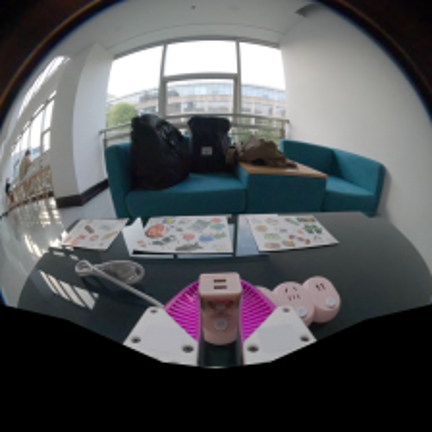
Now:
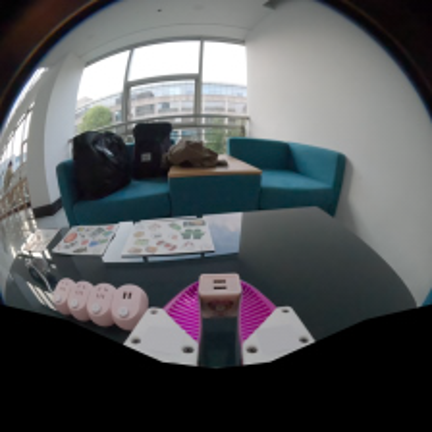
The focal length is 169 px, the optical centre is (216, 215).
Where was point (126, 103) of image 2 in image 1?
[163, 98]
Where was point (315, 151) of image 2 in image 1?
[359, 160]
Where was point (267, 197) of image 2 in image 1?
[329, 200]
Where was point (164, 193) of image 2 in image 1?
[239, 189]
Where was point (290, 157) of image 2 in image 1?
[335, 163]
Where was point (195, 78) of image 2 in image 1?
[234, 78]
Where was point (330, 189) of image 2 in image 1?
[373, 197]
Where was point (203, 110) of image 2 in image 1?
[242, 111]
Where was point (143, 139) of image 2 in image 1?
[202, 133]
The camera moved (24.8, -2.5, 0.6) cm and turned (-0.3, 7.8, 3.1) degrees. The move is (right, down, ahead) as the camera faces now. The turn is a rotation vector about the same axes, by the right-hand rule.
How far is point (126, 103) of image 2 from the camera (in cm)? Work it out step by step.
Match in image 1: (163, 98)
Lens distortion: too large to triangulate
Depth by eye ≈ 213.5 cm
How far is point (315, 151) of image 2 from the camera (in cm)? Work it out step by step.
Match in image 1: (359, 160)
Lens distortion: too large to triangulate
Depth by eye ≈ 109.1 cm
